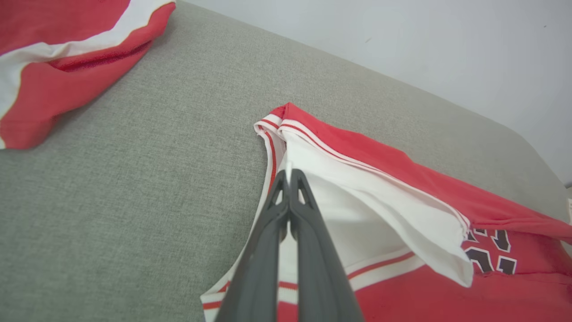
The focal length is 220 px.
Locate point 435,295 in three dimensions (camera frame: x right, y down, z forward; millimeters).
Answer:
(120, 101, 168)

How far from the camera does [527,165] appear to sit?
0.386 meters

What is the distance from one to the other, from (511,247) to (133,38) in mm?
450

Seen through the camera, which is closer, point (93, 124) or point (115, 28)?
point (93, 124)

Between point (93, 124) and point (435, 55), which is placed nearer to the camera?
point (93, 124)

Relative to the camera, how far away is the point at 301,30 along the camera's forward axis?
513mm

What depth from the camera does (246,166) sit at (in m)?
0.179

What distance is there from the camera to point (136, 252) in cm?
12.9

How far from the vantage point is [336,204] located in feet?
0.562

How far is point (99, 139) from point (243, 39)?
0.728ft

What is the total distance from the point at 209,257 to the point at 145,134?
108 millimetres

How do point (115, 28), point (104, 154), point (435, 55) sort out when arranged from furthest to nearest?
point (435, 55) → point (115, 28) → point (104, 154)

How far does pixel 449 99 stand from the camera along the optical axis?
0.635 meters

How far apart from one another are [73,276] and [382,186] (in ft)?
0.744

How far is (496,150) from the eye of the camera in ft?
1.198

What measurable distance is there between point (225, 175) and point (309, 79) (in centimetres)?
18.2

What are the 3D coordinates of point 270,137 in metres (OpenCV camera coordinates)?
(-0.016, -0.030, 0.195)

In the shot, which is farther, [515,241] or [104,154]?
[515,241]

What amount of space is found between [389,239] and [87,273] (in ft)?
0.677

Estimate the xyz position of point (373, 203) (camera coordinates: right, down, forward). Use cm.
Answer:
(6.8, 2.5, 17.0)

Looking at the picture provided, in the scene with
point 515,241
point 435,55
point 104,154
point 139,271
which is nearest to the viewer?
point 139,271

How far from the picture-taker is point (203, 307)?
12.8 centimetres

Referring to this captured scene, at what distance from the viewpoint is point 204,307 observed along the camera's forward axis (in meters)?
0.127
